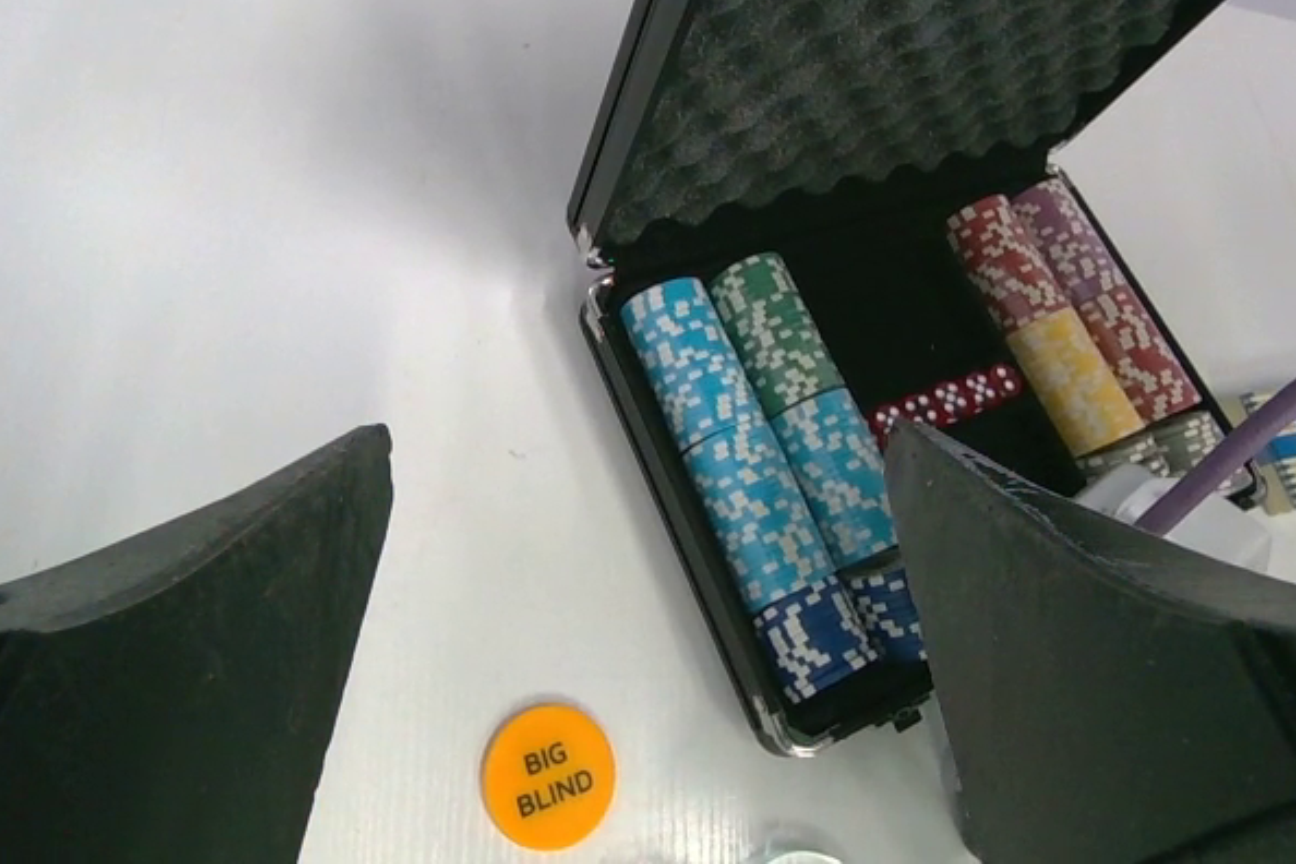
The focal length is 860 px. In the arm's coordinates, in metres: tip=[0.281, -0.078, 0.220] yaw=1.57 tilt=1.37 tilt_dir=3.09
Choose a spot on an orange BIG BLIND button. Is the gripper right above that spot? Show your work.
Orange BIG BLIND button: at (548, 760)
Spot straight below the gripper: (500, 635)
Offset right in the image ≈ 0.021 m
Offset up in the image ≈ -0.043 m
Image right, in the arm's axes = (cos(yaw), sin(yaw)) = (cos(1.57), sin(1.57)) = (0.001, 1.000)
Image up, in the arm's axes = (-sin(yaw), cos(yaw)) = (-1.000, 0.001)
Move = offset right × image right + offset up × image up = 0.021 × (0.001, 1.000) + (-0.043) × (-1.000, 0.001) = (0.043, 0.021) m
New position = tip + move = (0.281, -0.078) + (0.043, 0.021) = (0.324, -0.057) m
Length of the move = √(0.043² + 0.021²) = 0.048 m
Lined up (within 0.02 m)? 0.048 ≥ 0.02, so no
